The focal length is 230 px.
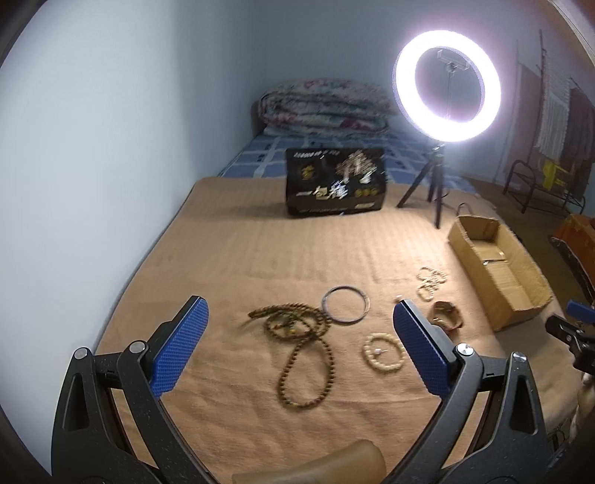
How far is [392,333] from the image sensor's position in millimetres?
287

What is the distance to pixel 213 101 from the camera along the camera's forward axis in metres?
0.659

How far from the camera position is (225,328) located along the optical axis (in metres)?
0.297

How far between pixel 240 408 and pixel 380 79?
1.841m

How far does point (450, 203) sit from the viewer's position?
59.1 centimetres

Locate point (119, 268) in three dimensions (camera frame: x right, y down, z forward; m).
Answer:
(-0.341, 0.065, 0.336)

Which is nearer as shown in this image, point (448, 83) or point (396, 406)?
point (396, 406)

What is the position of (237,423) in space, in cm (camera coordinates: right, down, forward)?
(-6.9, 22.0, 19.1)

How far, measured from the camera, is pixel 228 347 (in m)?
0.273

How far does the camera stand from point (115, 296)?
32.0 centimetres

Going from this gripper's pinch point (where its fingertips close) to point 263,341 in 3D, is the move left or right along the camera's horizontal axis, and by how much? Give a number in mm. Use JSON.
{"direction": "left", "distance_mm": 47}

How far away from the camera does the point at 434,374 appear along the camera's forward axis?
6.2 cm

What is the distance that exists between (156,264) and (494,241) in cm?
77.9

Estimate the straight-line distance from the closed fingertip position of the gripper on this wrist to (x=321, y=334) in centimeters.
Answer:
19.2

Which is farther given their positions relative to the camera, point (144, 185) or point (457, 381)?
point (144, 185)

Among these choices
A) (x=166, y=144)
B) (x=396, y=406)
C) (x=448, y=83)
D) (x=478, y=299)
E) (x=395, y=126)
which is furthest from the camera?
(x=395, y=126)

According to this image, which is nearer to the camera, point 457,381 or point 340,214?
point 457,381

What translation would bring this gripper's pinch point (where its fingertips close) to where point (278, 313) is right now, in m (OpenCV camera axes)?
(-0.027, 0.080, 0.185)

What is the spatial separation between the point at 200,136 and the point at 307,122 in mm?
670

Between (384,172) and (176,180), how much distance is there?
0.525 m

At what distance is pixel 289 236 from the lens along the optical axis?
0.463 metres

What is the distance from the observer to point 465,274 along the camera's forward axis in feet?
1.183

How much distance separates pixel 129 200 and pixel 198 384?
35.9cm

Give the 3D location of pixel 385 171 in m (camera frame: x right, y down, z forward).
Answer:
(0.207, -0.148, 0.502)

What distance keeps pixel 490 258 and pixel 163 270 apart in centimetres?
69.4

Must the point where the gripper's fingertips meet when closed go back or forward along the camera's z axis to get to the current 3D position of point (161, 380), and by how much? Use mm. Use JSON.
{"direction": "back", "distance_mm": 71}

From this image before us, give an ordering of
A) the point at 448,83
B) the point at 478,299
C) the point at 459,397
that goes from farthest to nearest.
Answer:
the point at 448,83 → the point at 478,299 → the point at 459,397
